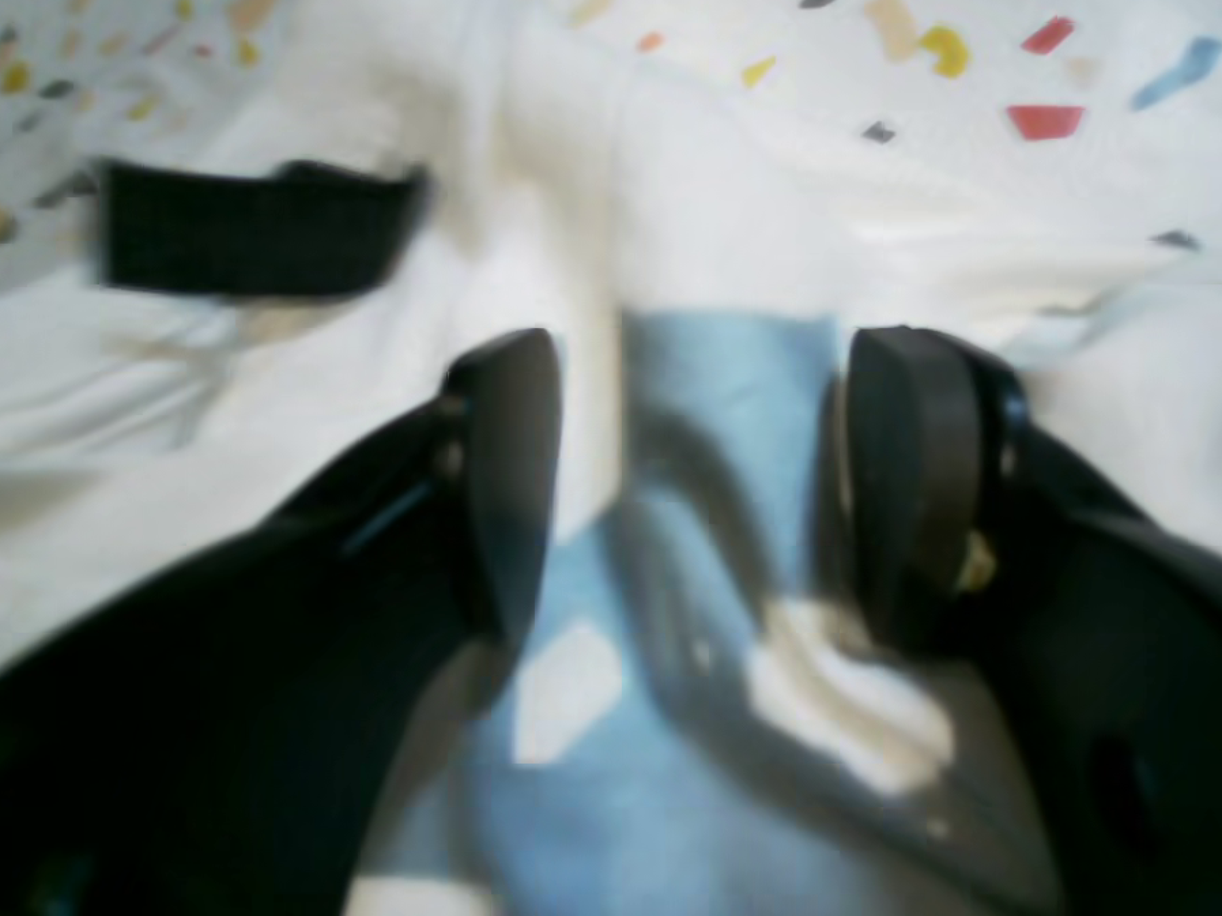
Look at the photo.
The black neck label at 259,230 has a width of 0.026 m.
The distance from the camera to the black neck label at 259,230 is 0.160 m.
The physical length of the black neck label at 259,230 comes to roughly 0.066 m.
